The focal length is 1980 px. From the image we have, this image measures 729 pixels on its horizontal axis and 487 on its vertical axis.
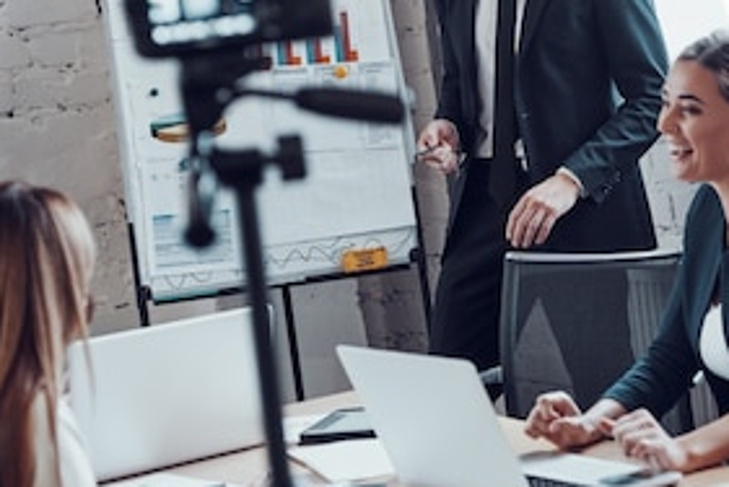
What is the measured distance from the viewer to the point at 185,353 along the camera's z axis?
9.70 ft

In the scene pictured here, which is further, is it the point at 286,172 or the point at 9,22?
the point at 9,22

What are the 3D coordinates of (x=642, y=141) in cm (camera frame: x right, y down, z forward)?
(54, -20, 381)

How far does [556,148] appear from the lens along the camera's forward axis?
3904 millimetres

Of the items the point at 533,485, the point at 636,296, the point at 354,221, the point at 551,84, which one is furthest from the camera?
the point at 354,221

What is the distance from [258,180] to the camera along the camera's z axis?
4.55 feet

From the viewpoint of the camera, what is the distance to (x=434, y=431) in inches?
96.0

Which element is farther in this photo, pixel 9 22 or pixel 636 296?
pixel 9 22

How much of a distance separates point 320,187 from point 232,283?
0.31 meters

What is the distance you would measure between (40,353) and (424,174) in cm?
327

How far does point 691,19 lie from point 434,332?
0.85m

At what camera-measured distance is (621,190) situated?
3.90 metres

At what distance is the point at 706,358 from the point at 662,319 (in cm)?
13

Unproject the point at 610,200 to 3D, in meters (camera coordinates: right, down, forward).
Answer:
(0.49, -0.08, 3.90)

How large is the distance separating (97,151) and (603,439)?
2.81 m

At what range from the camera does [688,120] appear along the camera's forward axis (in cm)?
300

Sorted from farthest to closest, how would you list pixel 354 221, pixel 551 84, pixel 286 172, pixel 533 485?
pixel 354 221 → pixel 551 84 → pixel 533 485 → pixel 286 172

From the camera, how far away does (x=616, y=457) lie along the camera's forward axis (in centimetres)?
265

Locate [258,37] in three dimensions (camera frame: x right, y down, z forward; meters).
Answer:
(-0.08, -0.15, 1.46)

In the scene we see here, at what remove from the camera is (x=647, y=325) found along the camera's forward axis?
3.23 m

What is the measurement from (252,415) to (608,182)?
1070 millimetres

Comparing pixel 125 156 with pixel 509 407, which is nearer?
pixel 509 407

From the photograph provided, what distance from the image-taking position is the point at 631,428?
2.60m
